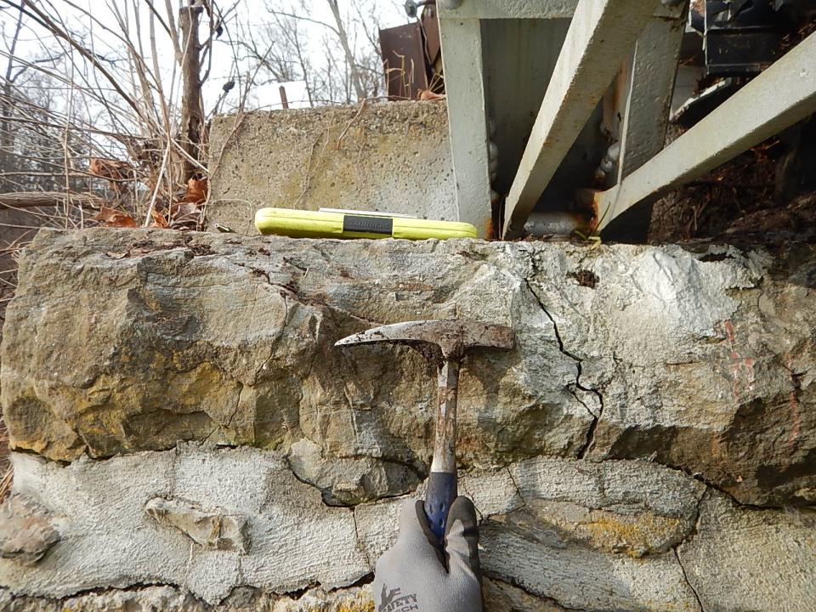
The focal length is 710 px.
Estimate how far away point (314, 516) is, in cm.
73.7
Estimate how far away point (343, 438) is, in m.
0.75
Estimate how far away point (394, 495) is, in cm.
75.0
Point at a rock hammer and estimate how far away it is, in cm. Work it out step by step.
Pixel: (447, 365)
Edge pixels: (439, 320), (442, 540)
Size in pixels = sqrt((442 - 439)^2 + (540 - 320)^2) = 220 px
True size ≈ 22.0 cm
Depth = focal length * true size / size in pixels = 710 * 22.0 / 220 = 71.0 cm
